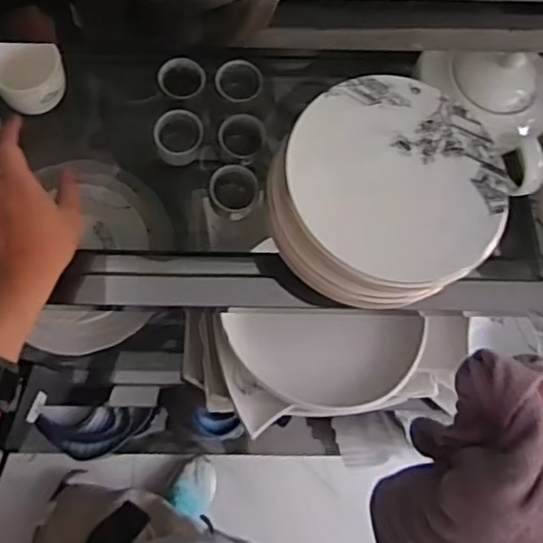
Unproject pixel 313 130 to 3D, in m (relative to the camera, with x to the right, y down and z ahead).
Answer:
(0.035, -0.127, 0.511)

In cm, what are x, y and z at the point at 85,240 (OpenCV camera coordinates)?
(-27.2, -5.0, 83.2)

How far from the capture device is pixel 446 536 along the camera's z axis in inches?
15.86

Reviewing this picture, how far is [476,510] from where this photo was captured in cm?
37.6

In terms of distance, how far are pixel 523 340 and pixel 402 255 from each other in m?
0.468

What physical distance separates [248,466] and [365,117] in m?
1.151

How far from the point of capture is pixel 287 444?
5.179 ft

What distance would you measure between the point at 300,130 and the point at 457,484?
276 mm

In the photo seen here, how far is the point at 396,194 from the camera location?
53.2cm

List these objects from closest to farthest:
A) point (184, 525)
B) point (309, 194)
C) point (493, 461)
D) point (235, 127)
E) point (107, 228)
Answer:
point (493, 461), point (309, 194), point (235, 127), point (184, 525), point (107, 228)

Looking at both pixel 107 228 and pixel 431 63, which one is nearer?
pixel 431 63

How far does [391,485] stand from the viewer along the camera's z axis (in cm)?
58.3

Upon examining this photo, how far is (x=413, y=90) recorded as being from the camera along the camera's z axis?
1.765ft

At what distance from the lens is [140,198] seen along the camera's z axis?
892 millimetres

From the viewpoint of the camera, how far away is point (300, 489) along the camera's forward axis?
5.010ft

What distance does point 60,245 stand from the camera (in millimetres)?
510

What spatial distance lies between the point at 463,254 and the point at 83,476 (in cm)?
113.0

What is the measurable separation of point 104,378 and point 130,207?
0.526 metres

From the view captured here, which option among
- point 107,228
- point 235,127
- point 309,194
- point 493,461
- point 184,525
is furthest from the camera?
point 107,228

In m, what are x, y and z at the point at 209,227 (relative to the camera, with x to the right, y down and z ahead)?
(-0.090, -0.069, 0.817)

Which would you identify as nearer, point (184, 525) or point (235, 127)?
point (235, 127)

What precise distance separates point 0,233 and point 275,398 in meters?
0.409

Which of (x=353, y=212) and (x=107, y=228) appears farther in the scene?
(x=107, y=228)
